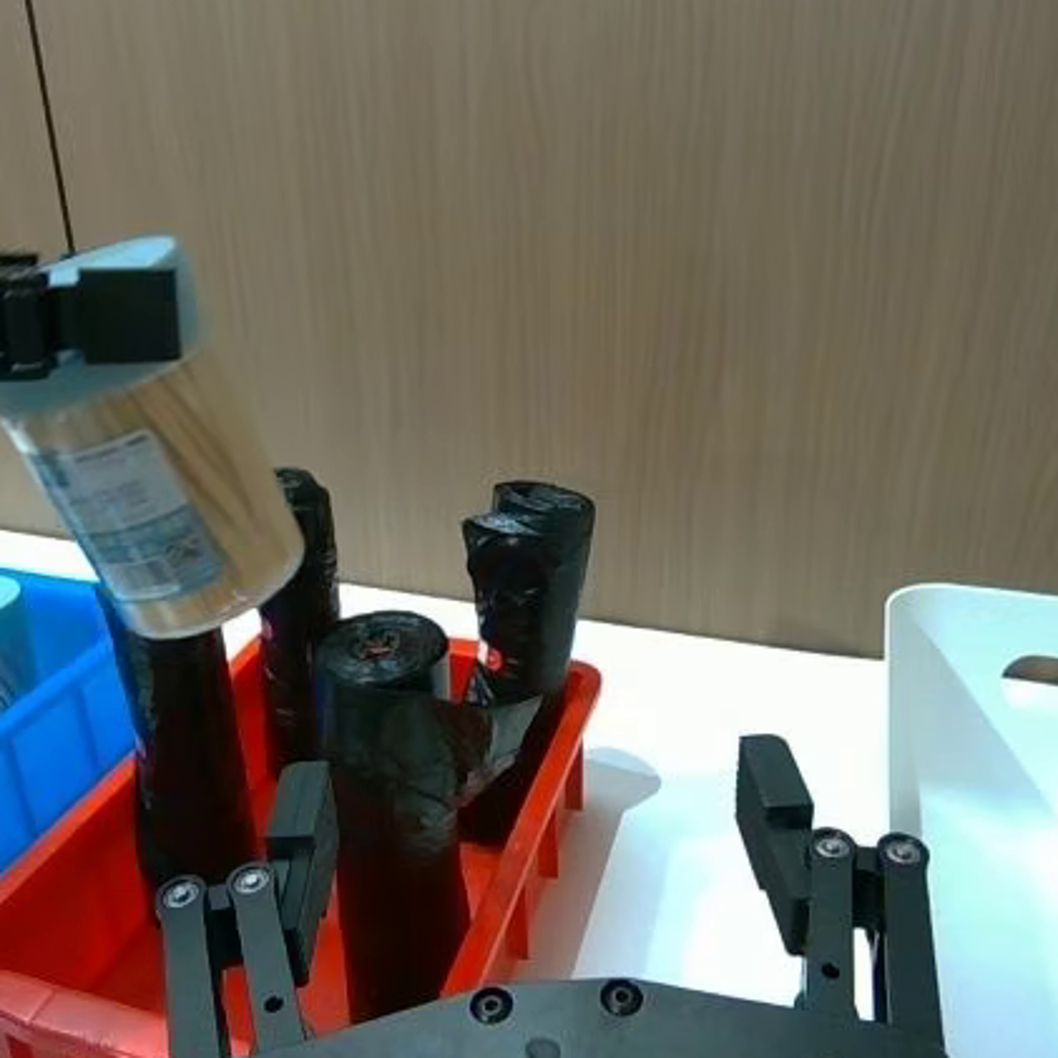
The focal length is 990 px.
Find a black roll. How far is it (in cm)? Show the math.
Position in the image: (197, 830)
Edges: (135, 738), (235, 723)
Size in pixels = sqrt((235 - 135)**2 + (738 - 723)**2) = 101 px
True size ~ 3.7 cm
Distance from the camera = focal length * true size / size in pixels = 990 * 3.7 / 101 = 36.3 cm
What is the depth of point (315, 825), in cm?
14.6
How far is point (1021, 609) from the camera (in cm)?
44.2
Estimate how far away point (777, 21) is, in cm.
50.0
